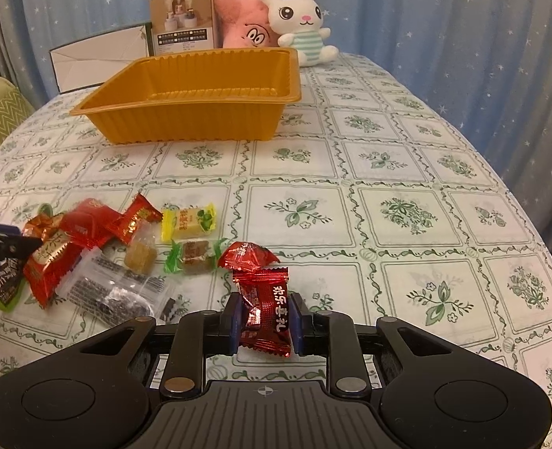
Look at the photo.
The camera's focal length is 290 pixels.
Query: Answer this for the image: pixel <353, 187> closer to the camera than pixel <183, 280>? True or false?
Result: false
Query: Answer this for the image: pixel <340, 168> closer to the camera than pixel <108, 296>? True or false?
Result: false
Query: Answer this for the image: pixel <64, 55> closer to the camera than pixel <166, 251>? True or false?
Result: false
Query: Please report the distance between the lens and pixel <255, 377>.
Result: about 149 mm
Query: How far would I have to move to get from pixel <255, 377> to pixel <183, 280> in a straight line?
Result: about 84 mm
